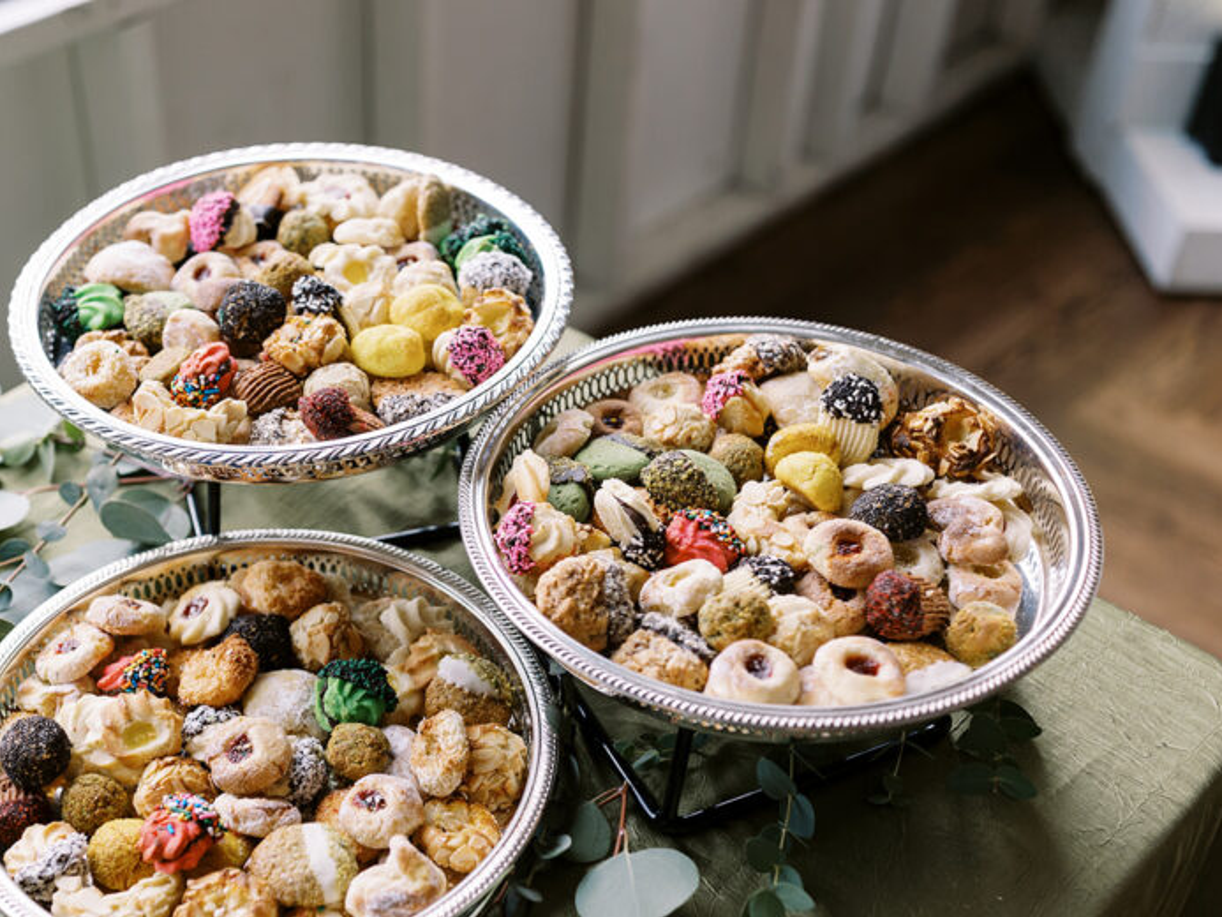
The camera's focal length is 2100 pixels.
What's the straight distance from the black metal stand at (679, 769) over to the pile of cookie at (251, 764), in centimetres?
Straight line: 22.7 cm.
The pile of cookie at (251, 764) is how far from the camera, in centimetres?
About 109.6 cm.
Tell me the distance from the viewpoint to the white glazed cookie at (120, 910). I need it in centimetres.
About 104.4 cm.
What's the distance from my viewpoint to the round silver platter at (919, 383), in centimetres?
Roughly 122.0 cm.
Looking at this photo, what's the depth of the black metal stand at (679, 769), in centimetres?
111.6 cm, roughly.
